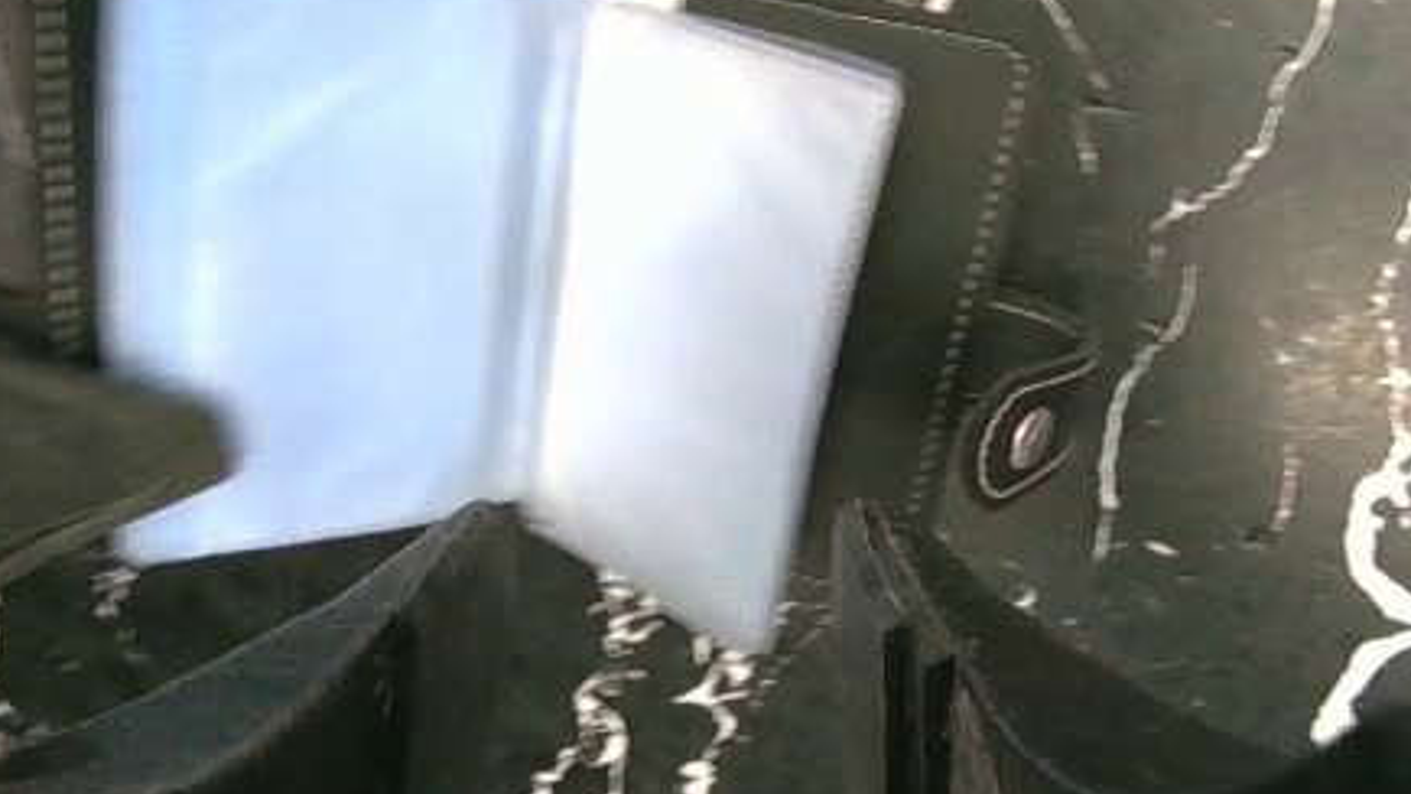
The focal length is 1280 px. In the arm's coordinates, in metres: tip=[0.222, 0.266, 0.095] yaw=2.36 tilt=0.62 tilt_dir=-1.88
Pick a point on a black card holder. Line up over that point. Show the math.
Black card holder: pixel (957, 359)
Going straight down, the gripper lands at: (775, 394)
Error right in the image: about 0.024 m
Error up in the image: about 0.001 m
Image right, in the arm's axes = (cos(yaw), sin(yaw)) = (cos(2.36), sin(2.36)) = (-0.710, 0.704)
Image up, in the arm's axes = (-sin(yaw), cos(yaw)) = (-0.704, -0.710)
Move = error right * image right + error up * image up = 0.024 * (-0.710, 0.704) + 0.001 * (-0.704, -0.710) = (-0.018, 0.016) m
Goal = tip + move = (0.222, 0.266) + (-0.018, 0.016) = (0.204, 0.282) m
Length of the move = sqrt((-0.018)^2 + 0.016^2) = 0.024 m
Lined up before the move (within 0.02 m)? 0.024 >= 0.02, so no
